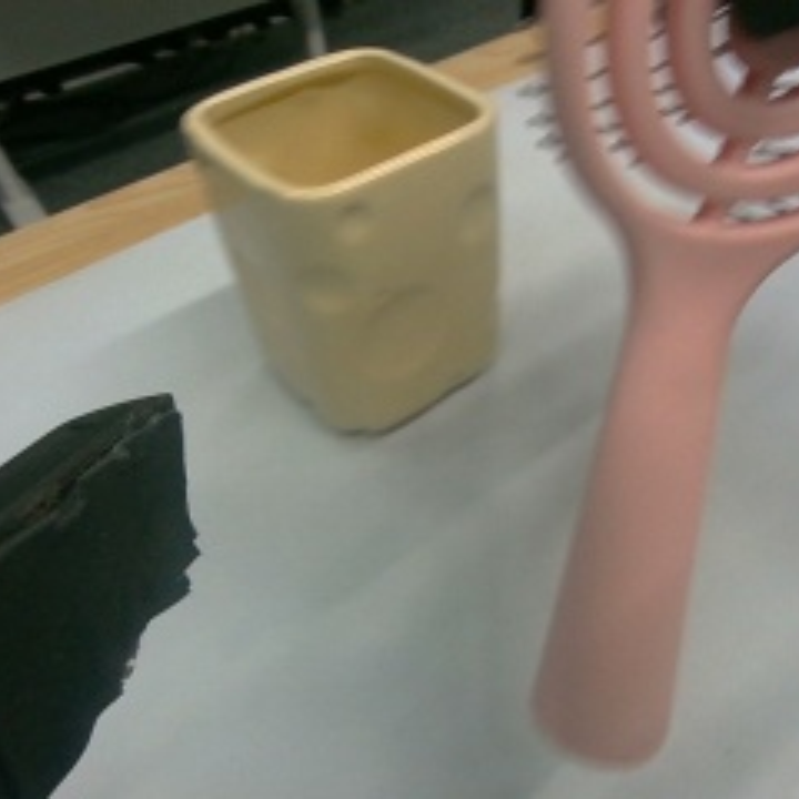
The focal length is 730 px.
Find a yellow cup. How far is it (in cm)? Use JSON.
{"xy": [351, 234], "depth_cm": 21.2}
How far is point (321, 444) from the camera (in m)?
0.284
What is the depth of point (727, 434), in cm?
28.2
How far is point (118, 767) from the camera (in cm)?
20.6
